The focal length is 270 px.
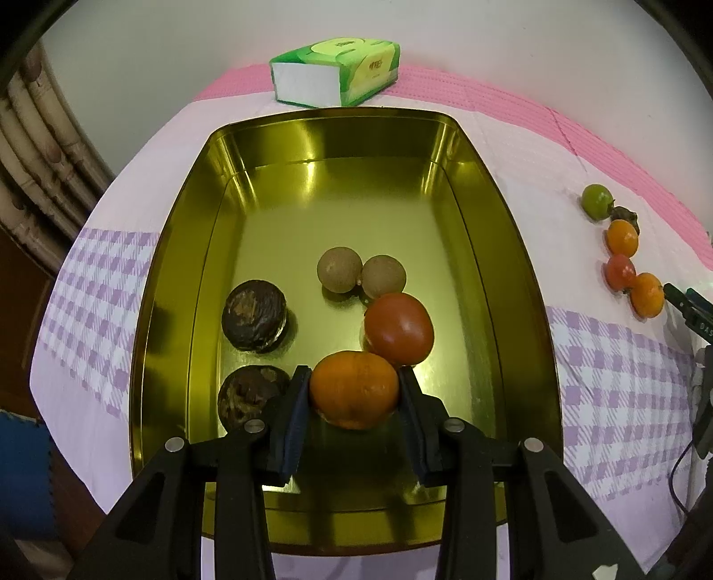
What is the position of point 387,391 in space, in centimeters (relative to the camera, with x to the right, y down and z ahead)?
(1.2, 3.3, 9.9)

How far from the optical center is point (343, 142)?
0.600 ft

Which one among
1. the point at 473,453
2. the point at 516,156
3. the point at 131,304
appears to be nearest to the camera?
the point at 473,453

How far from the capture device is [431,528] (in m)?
0.102

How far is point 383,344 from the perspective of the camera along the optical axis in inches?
4.50

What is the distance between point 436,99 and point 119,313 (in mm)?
395

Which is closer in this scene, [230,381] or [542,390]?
[542,390]

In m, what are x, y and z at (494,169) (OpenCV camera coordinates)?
(0.125, -0.120, 0.202)

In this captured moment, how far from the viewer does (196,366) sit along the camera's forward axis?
0.441 ft

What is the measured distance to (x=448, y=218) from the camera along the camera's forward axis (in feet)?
0.576

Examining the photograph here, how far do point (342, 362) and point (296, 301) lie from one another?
0.197 feet

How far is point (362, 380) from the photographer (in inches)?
3.86

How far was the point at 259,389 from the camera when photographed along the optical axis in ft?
0.359

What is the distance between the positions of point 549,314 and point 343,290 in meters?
0.135

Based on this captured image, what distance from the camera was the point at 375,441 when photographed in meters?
0.123

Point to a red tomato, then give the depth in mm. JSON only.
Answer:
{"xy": [399, 328], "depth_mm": 113}

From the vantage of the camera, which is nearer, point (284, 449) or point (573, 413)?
point (284, 449)

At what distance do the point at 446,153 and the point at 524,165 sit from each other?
107mm

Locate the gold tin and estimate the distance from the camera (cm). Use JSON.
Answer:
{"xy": [187, 250], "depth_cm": 13.7}
